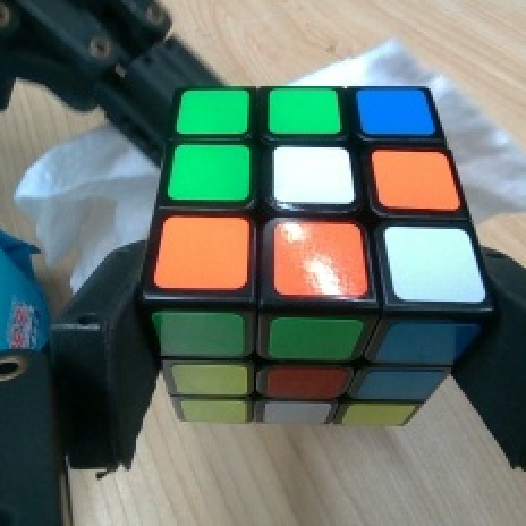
**Question:** How broad is the glossy multicoloured puzzle cube? Tell me briefly.
**Answer:** Approximately 4.8 cm.

**Question:** How far from the camera would you say the glossy multicoloured puzzle cube is? Tell me briefly.
**Answer:** Close to 6.7 cm.

